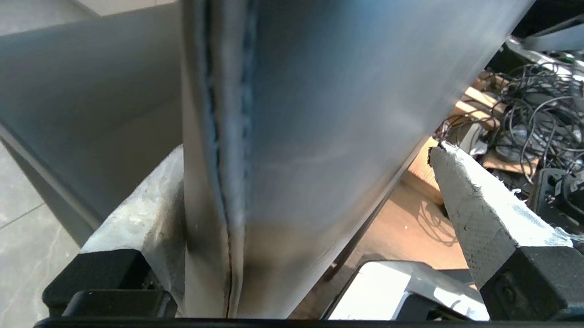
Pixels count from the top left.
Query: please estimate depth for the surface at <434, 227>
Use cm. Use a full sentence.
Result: The surface at <434, 227> appears at a camera distance of 101.2 centimetres.
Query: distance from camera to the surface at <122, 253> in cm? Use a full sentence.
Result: From where the picture was taken, the surface at <122, 253> is about 7.2 centimetres away.
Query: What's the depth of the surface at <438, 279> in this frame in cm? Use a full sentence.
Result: Measured from the camera, the surface at <438, 279> is 56.4 centimetres away.
